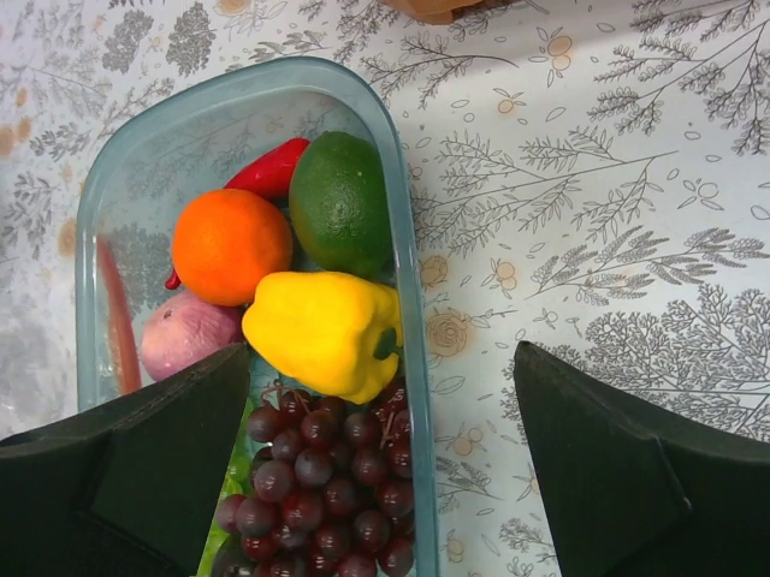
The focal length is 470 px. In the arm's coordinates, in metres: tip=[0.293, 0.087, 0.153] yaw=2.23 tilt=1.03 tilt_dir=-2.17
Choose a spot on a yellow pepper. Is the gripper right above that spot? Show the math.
Yellow pepper: pixel (325, 327)
Where the gripper would land: (493, 345)
Error right in the image ~ -0.067 m
Error up in the image ~ 0.009 m
Image right, in the arm's axes = (cos(yaw), sin(yaw)) = (cos(2.23), sin(2.23)) = (-0.612, 0.790)
Image up, in the arm's axes = (-sin(yaw), cos(yaw)) = (-0.790, -0.612)
Move = error right * image right + error up * image up = -0.067 * (-0.612, 0.790) + 0.009 * (-0.790, -0.612) = (0.034, -0.058) m
Goal = tip + move = (0.293, 0.087) + (0.034, -0.058) = (0.327, 0.029) m
Distance to move = sqrt(0.034**2 + (-0.058)**2) = 0.067 m
Lined up (within 0.02 m)? 0.067 >= 0.02, so no
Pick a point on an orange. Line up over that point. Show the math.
Orange: pixel (231, 241)
Where the gripper would land: (493, 345)
Error right in the image ~ -0.134 m
Error up in the image ~ 0.060 m
Image right, in the arm's axes = (cos(yaw), sin(yaw)) = (cos(2.23), sin(2.23)) = (-0.612, 0.790)
Image up, in the arm's axes = (-sin(yaw), cos(yaw)) = (-0.790, -0.612)
Move = error right * image right + error up * image up = -0.134 * (-0.612, 0.790) + 0.060 * (-0.790, -0.612) = (0.035, -0.143) m
Goal = tip + move = (0.293, 0.087) + (0.035, -0.143) = (0.328, -0.056) m
Distance to move = sqrt(0.035**2 + (-0.143)**2) = 0.147 m
Lined up already (within 0.02 m)? 0.147 >= 0.02, so no
